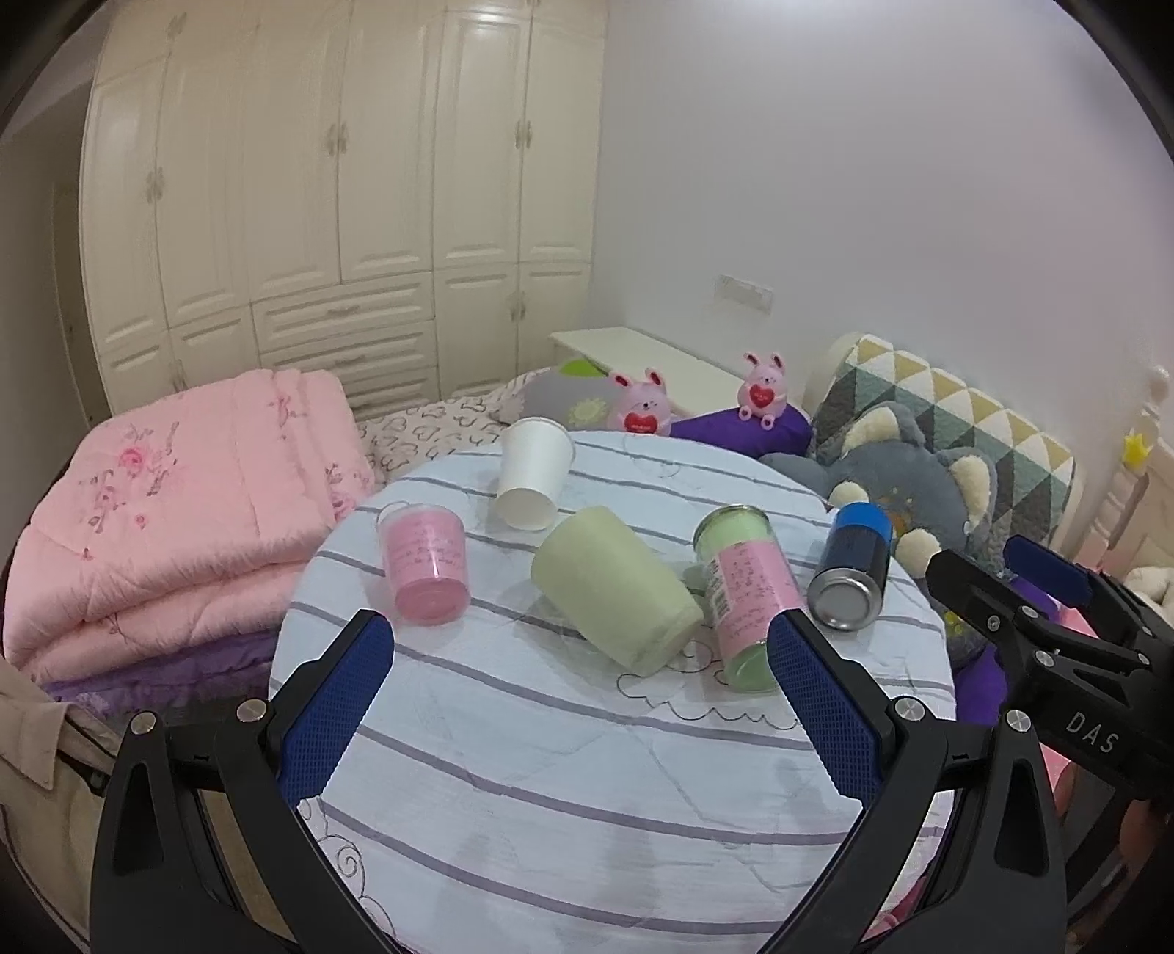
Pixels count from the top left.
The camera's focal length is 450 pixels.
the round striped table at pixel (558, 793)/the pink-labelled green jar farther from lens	The pink-labelled green jar
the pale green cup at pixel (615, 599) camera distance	27.1 cm
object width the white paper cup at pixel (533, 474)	6.0 cm
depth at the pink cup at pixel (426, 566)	28.7 cm
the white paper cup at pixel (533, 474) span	10.6 cm
